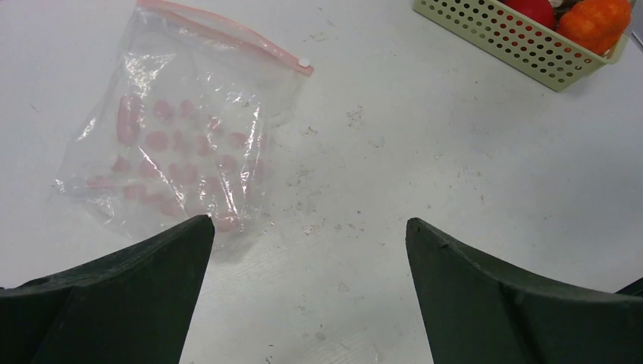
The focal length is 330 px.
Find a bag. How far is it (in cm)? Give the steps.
Location: (166, 157)
Endpoints: (106, 92), (267, 171)
Span in pixels = √((267 - 106)² + (171 - 92)²) = 179 px
True span ≈ 24.4 cm
Depth = focal length × true span / span in pixels = 330 × 24.4 / 179 = 45.0 cm
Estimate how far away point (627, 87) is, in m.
0.522
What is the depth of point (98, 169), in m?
0.404
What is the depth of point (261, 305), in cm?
37.4
